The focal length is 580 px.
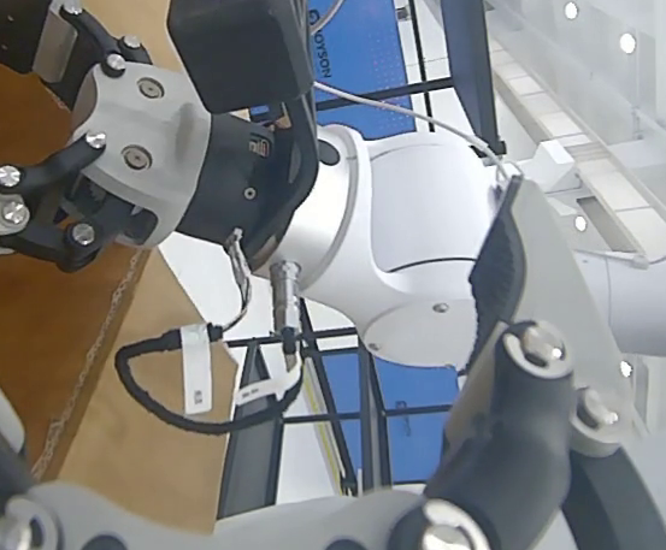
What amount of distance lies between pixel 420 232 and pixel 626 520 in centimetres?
18.1

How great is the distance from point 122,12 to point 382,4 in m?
2.979

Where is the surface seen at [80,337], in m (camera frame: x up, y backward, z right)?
(-0.035, -0.295, -0.131)

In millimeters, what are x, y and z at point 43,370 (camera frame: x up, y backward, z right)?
(-49, -278, -142)

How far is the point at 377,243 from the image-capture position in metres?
0.255

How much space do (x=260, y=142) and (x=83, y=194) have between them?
0.248ft

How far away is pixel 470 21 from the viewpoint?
907 millimetres

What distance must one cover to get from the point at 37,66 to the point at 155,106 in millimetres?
69

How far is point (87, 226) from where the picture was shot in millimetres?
189

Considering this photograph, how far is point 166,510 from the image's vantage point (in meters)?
0.302

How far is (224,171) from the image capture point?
0.731ft

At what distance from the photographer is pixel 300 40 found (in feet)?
0.447

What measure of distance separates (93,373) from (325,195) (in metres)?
0.146

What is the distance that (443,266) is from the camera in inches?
10.03

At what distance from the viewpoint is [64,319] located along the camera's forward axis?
307 millimetres

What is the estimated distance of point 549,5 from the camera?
588.9cm

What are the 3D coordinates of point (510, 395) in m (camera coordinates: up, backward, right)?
(-0.015, -0.085, 0.023)
